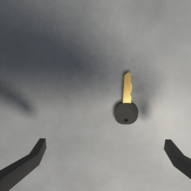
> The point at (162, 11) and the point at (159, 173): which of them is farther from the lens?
point at (159, 173)
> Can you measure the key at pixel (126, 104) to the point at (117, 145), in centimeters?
5.1
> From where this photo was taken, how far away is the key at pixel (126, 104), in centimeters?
19.0
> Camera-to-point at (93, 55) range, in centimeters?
17.8
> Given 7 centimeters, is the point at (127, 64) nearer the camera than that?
No
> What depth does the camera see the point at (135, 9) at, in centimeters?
16.4
